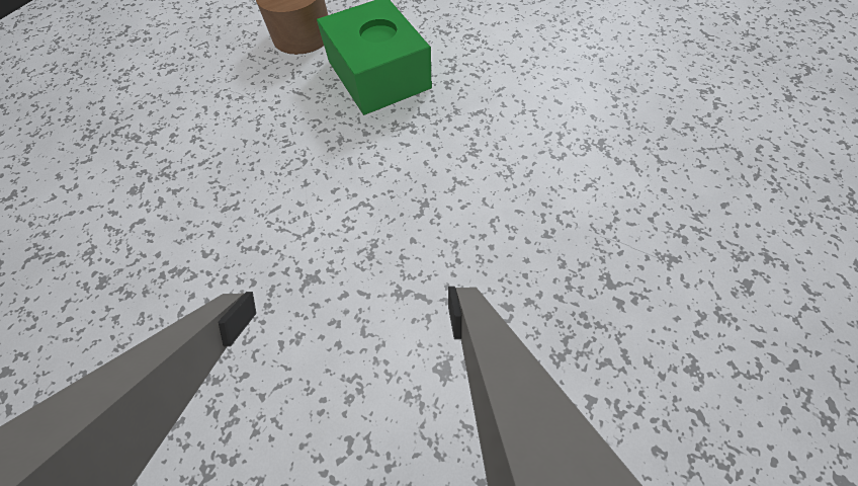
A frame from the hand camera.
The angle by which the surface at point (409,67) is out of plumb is 0 degrees.
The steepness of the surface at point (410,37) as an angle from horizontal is 0 degrees.
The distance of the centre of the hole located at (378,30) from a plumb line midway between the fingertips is 18.2 cm.
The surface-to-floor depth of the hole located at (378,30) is 0.4 cm.
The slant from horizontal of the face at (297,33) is 90 degrees.
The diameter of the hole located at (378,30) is 2.3 cm.
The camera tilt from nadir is 28 degrees.
